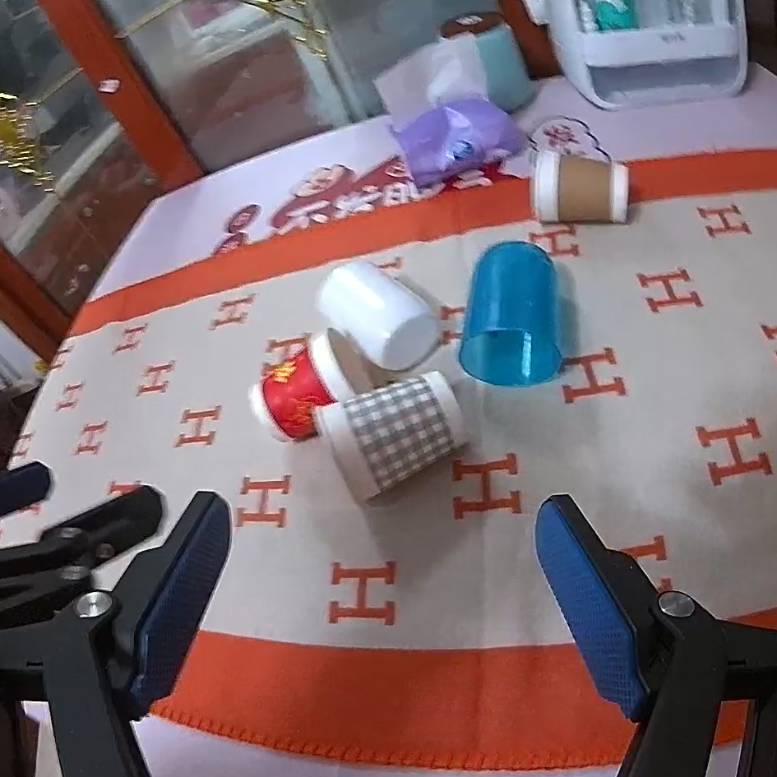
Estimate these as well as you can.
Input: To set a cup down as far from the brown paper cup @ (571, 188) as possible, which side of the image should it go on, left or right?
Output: left
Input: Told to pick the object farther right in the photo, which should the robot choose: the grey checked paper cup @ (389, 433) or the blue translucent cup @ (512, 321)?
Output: the blue translucent cup
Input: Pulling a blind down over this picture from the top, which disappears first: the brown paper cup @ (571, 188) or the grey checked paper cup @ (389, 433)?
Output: the brown paper cup
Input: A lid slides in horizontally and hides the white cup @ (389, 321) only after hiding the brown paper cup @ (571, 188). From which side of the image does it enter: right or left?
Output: right
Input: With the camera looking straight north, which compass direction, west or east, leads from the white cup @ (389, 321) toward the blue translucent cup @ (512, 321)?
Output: east
